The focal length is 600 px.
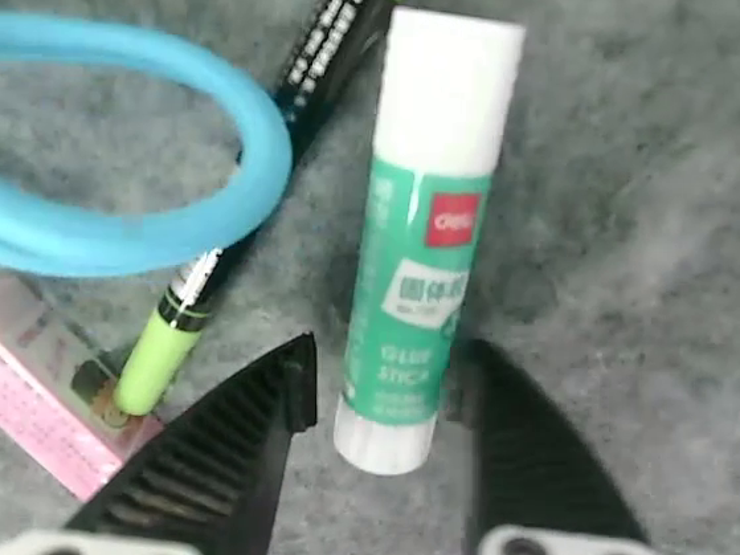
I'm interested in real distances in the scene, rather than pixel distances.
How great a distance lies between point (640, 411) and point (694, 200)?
49mm

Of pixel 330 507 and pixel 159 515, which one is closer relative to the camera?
pixel 159 515

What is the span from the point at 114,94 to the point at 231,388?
0.057 meters

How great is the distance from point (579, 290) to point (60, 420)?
0.355 feet

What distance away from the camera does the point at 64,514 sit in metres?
0.155

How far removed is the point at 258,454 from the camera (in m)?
0.098

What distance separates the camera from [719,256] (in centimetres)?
11.6

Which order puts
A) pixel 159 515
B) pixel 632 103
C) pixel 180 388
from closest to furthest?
pixel 159 515
pixel 632 103
pixel 180 388

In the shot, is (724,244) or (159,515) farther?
(724,244)

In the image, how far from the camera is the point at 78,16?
0.101 metres

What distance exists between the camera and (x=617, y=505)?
86 millimetres

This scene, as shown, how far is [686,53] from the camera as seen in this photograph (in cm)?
10.1

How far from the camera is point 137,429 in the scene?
0.134 metres

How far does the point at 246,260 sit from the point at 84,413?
47 millimetres

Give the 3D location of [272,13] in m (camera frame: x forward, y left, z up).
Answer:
(0.100, 0.017, 0.045)

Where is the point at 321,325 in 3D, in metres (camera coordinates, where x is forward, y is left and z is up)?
(0.127, 0.010, -0.010)

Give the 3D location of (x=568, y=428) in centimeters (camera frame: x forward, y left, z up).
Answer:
(10.2, -3.4, -2.5)

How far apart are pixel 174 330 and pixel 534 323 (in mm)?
73

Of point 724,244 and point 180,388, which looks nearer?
point 724,244

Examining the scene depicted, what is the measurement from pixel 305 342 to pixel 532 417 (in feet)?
0.154

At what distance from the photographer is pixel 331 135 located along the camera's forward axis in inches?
4.29

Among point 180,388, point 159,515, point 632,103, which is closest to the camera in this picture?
point 159,515

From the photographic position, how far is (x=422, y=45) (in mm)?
87
